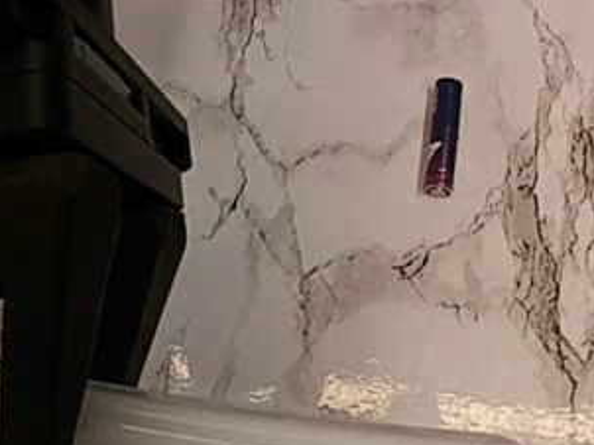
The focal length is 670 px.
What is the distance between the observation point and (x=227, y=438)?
0.106 m

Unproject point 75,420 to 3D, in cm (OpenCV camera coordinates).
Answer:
(-3.7, 3.3, 10.3)

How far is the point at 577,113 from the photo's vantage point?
23.1cm

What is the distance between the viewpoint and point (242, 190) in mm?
245

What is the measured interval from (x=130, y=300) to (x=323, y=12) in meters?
0.172

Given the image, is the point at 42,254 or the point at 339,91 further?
the point at 339,91

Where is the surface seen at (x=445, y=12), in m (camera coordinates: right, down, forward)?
(0.060, -0.083, 0.252)

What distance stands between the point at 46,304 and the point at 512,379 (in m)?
0.164

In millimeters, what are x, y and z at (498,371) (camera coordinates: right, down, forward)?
(68, 48, 211)

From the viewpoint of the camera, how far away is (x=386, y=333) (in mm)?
221

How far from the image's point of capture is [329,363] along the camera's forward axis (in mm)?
221

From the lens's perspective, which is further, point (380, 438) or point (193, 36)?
point (193, 36)

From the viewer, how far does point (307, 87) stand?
0.253 metres

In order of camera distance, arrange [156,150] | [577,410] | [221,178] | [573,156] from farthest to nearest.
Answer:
[221,178], [573,156], [577,410], [156,150]

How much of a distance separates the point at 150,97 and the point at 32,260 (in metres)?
0.055

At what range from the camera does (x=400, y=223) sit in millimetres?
231

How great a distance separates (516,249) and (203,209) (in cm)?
11.4

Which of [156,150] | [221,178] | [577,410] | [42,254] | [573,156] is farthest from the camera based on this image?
[221,178]

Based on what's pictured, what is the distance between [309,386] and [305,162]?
0.081 meters

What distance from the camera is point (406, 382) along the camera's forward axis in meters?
0.215

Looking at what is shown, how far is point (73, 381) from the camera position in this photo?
0.322ft

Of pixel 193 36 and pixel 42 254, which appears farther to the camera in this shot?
pixel 193 36

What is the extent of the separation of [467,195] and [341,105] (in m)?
0.058
